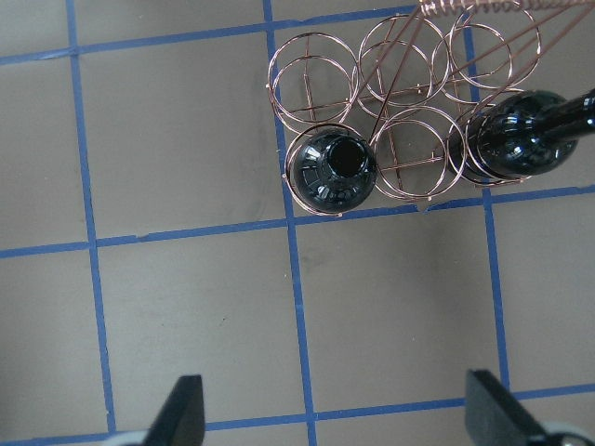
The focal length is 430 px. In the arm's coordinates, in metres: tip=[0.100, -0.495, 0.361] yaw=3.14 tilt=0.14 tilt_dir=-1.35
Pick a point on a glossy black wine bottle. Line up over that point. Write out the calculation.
Glossy black wine bottle: pixel (523, 137)
Where the gripper would land: (320, 284)
Error right in the image ~ 0.165 m
Error up in the image ~ 0.133 m
Image right, in the arm's axes = (cos(yaw), sin(yaw)) = (cos(3.14), sin(3.14)) = (-1.000, 0.002)
Image up, in the arm's axes = (-sin(yaw), cos(yaw)) = (-0.002, -1.000)
Move = error right * image right + error up * image up = 0.165 * (-1.000, 0.002) + 0.133 * (-0.002, -1.000) = (-0.165, -0.133) m
Target = tip + move = (0.100, -0.495) + (-0.165, -0.133) = (-0.065, -0.628) m
Length of the move = sqrt((-0.165)**2 + (-0.133)**2) = 0.212 m
Already lined up (within 0.02 m)? 0.212 >= 0.02, so no
